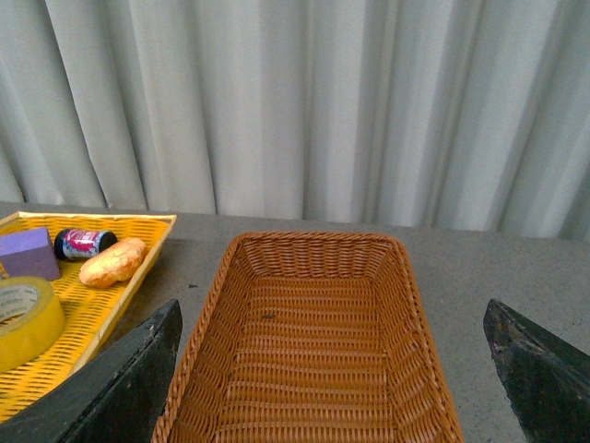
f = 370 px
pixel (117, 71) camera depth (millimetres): 616
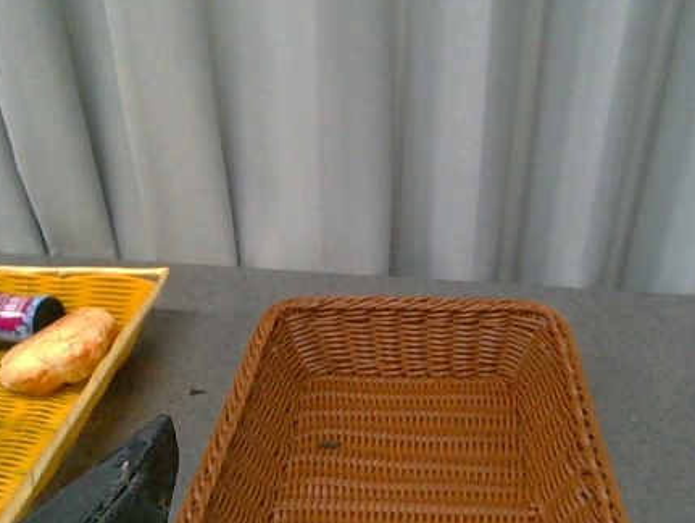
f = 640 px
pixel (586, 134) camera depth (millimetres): 612
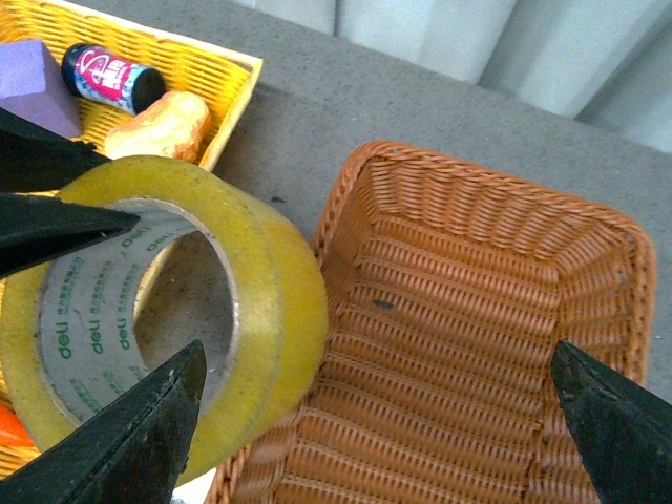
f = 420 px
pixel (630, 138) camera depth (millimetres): 445
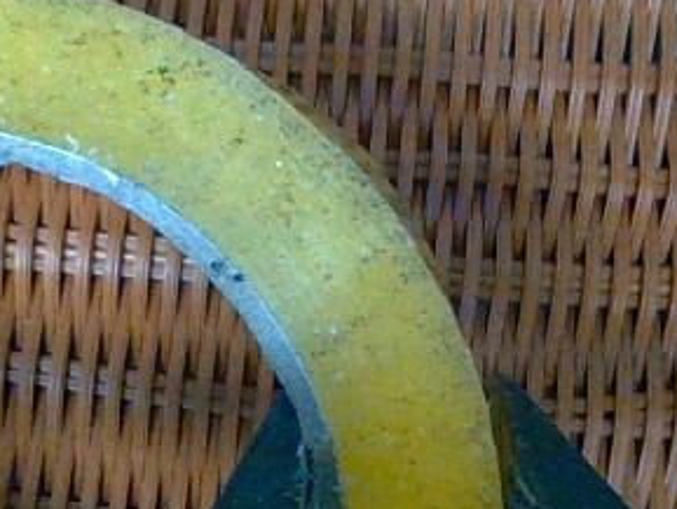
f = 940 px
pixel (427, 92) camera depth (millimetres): 162
